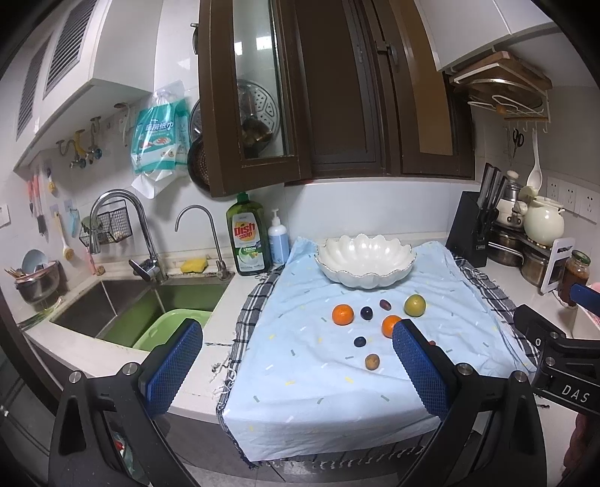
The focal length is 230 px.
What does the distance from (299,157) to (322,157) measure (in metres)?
0.202

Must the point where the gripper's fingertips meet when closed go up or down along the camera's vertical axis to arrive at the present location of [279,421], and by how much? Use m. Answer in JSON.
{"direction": "down", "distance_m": 0.203}

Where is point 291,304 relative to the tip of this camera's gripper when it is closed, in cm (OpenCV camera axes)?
(-1.4, 8.2, 40.7)

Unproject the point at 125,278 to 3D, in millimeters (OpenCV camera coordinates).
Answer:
(-758, 105, 805)

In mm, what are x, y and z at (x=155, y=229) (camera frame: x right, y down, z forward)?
(-567, -102, 791)

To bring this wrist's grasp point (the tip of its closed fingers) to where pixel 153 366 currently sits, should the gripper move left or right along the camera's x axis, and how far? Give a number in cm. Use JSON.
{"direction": "left", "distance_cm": 5.5}

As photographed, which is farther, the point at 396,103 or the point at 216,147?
the point at 396,103

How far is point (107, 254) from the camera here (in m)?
0.858

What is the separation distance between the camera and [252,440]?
0.896ft

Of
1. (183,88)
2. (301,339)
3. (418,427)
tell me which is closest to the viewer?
(418,427)

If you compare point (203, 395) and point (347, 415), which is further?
point (203, 395)

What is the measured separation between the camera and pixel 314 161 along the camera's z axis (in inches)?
32.28

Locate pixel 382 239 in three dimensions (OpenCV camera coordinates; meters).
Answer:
(0.278, -0.049, 0.713)

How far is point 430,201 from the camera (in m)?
0.703

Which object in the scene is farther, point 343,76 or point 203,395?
point 343,76

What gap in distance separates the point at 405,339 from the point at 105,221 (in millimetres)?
1094

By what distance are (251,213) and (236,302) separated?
0.830ft

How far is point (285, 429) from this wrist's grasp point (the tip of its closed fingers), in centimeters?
25.7

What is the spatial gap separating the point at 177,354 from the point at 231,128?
1.641 ft

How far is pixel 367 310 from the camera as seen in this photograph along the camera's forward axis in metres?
0.459

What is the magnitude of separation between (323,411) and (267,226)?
1.913 ft

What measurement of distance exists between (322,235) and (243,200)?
28.8cm

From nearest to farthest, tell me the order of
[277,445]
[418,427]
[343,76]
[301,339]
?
1. [418,427]
2. [277,445]
3. [301,339]
4. [343,76]

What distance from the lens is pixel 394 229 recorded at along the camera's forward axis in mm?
753

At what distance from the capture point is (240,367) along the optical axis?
0.365m

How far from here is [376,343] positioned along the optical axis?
0.391 meters

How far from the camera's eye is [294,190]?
718mm
